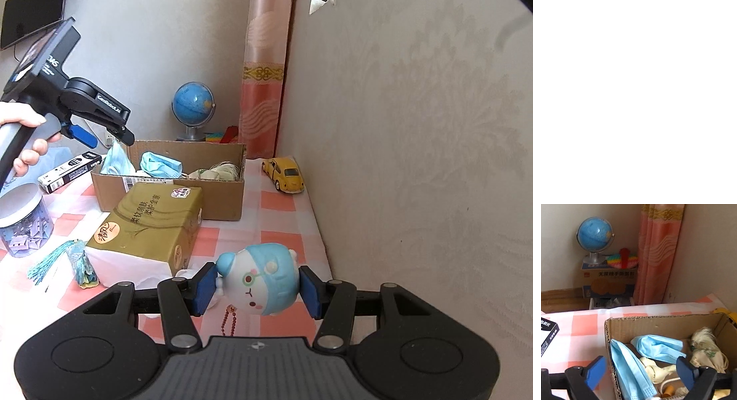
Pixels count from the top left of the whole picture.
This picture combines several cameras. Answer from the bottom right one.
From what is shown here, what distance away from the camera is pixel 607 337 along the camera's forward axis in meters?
0.218

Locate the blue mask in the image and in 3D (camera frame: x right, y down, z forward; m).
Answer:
(631, 374), at (-0.009, 0.084, 0.175)

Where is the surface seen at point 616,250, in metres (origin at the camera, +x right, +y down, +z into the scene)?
(-0.155, -0.363, 1.089)

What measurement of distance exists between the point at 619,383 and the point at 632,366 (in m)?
0.028

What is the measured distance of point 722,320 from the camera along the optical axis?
0.292m

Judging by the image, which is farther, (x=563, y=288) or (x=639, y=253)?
(x=563, y=288)

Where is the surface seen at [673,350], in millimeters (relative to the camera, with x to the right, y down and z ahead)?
(56, 77, 248)

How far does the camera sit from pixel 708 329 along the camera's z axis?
12.01 inches

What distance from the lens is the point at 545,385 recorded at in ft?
0.220

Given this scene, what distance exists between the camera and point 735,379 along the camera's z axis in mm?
69

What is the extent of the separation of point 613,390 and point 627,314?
17.5cm

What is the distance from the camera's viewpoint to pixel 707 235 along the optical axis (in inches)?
19.93

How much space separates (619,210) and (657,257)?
0.474 metres

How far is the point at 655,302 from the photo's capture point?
2.988 feet

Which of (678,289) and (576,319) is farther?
(678,289)

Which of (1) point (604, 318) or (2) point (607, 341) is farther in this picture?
(1) point (604, 318)

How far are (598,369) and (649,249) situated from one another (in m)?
0.688

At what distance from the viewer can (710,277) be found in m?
0.512
